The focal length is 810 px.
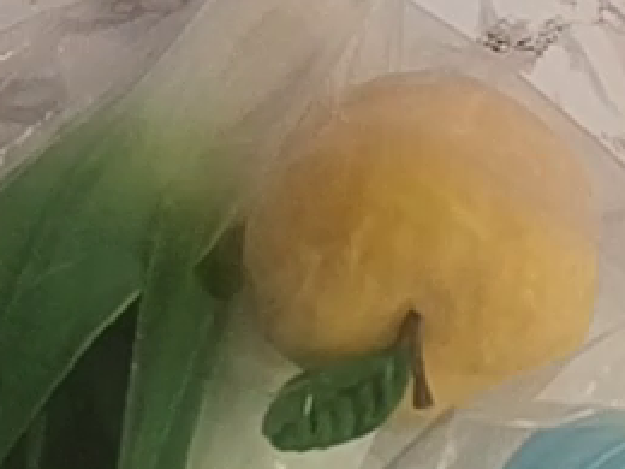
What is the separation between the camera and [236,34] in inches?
10.18

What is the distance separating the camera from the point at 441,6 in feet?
1.128

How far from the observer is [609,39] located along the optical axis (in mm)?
430

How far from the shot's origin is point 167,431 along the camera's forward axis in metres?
0.178

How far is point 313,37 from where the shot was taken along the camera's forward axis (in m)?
0.276

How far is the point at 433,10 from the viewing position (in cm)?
34.0

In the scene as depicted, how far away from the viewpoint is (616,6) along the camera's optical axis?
446mm

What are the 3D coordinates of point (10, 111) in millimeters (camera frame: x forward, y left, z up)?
(220, 86, 36)

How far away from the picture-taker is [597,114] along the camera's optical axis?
40.2 cm

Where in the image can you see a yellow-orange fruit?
(419, 236)
